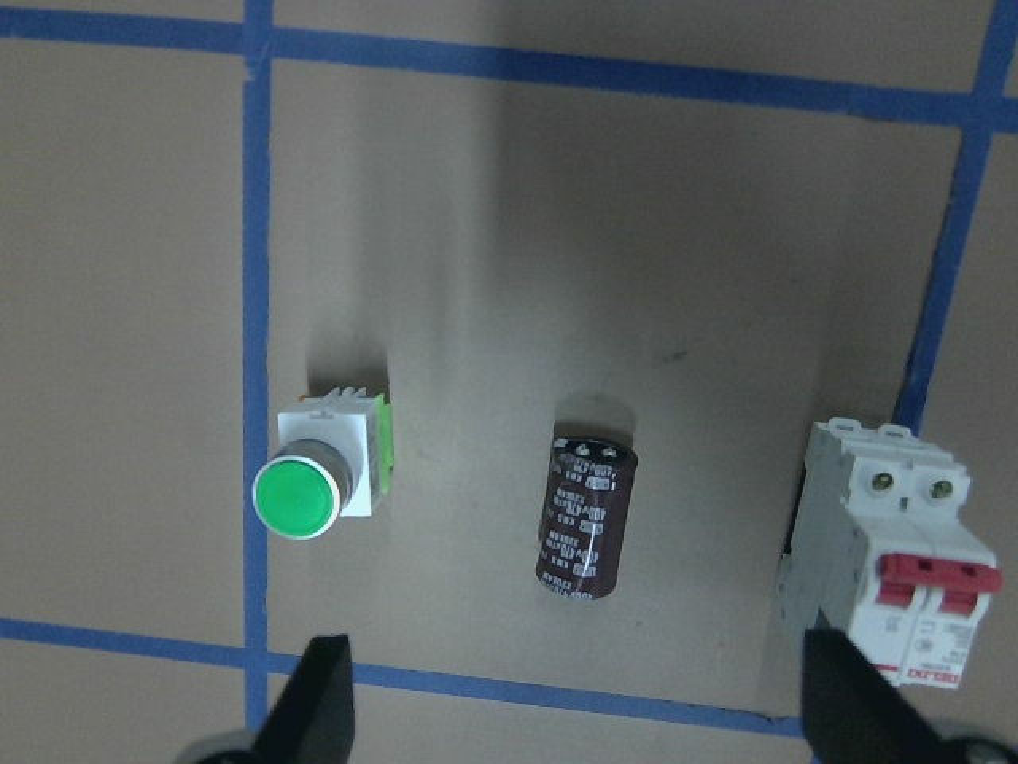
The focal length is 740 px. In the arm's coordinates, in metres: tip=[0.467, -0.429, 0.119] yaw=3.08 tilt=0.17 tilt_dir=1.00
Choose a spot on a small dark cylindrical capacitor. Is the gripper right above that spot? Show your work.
Small dark cylindrical capacitor: pixel (592, 470)
Spot straight below the gripper: (572, 481)
Error right in the picture ≈ 0.007 m
Error up in the picture ≈ 0.004 m
Picture right, in the arm's axes = (cos(yaw), sin(yaw)) = (cos(3.08), sin(3.08)) = (-0.998, 0.062)
Picture up, in the arm's axes = (-sin(yaw), cos(yaw)) = (-0.062, -0.998)
Move = error right × picture right + error up × picture up = 0.007 × (-0.998, 0.062) + 0.004 × (-0.062, -0.998) = (-0.007, -0.004) m
Goal = tip + move = (0.467, -0.429) + (-0.007, -0.004) = (0.460, -0.433) m
Length of the move = √((-0.007)² + (-0.004)²) = 0.008 m
Lined up (within 0.02 m)? 0.008 < 0.02, so yes
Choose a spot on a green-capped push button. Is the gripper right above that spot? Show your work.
Green-capped push button: pixel (295, 497)
Spot straight below the gripper: (572, 481)
Error right in the picture ≈ -0.085 m
Error up in the picture ≈ 0.007 m, after correcting for the viewing angle (in raw pixels, the point is below the landing spot)
Picture right, in the arm's axes = (cos(yaw), sin(yaw)) = (cos(3.08), sin(3.08)) = (-0.998, 0.062)
Picture up, in the arm's axes = (-sin(yaw), cos(yaw)) = (-0.062, -0.998)
Move = error right × picture right + error up × picture up = -0.085 × (-0.998, 0.062) + 0.007 × (-0.062, -0.998) = (0.084, -0.012) m
Goal = tip + move = (0.467, -0.429) + (0.084, -0.012) = (0.551, -0.441) m
Length of the move = √(0.084² + (-0.012)²) = 0.085 m
Lined up (within 0.02 m)? 0.085 ≥ 0.02, so no
